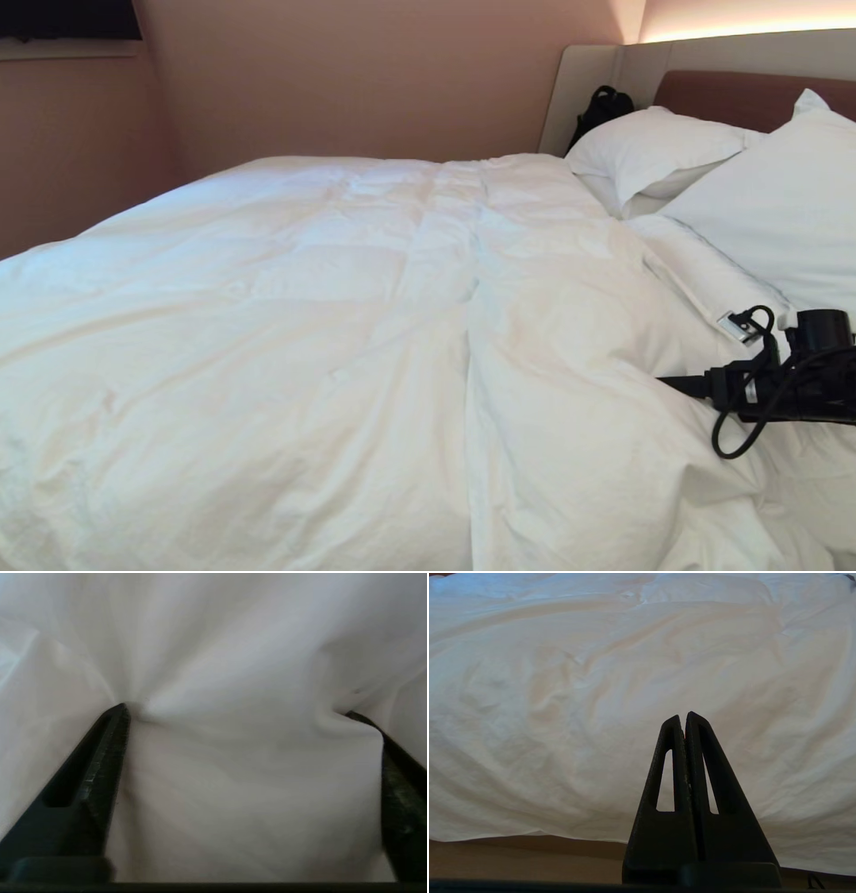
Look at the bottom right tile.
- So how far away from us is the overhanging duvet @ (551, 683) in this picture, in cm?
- 41 cm
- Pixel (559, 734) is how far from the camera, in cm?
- 38 cm
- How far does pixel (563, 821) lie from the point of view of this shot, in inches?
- 17 in
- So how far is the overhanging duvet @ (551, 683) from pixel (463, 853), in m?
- 0.71 m
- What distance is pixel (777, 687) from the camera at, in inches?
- 14 in
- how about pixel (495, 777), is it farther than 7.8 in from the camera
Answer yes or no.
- yes
